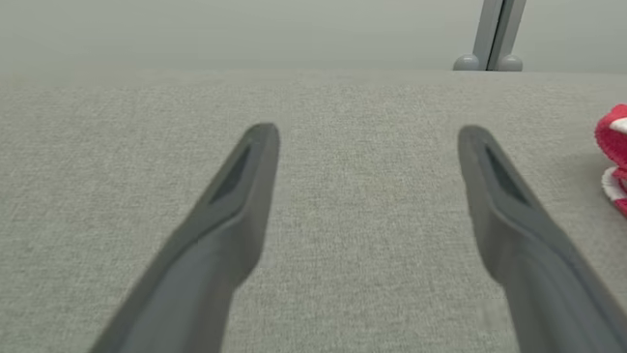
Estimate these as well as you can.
The depth at the spot at pixel 65,185 is 28.7cm.
distance from the spot at pixel 295,277 to the spot at pixel 166,175 is roughly 10.7cm
The camera is separated from the spot at pixel 619,53 by 68.2cm.
Of the spot at pixel 355,244 and the spot at pixel 166,175, the one farther from the camera is the spot at pixel 166,175.
